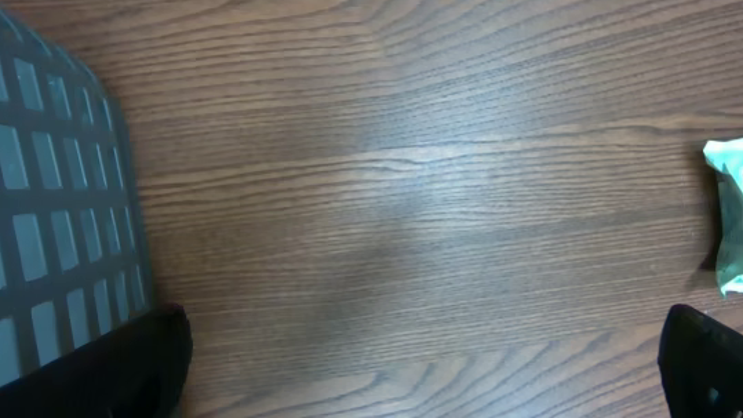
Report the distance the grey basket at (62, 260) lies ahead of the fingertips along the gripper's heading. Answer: about 8.9 cm
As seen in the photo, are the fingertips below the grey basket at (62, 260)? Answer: yes
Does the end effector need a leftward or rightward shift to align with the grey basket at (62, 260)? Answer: left
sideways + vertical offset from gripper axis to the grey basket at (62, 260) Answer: left: 15.8 cm, then down: 5.1 cm
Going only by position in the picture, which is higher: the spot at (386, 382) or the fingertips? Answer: the fingertips
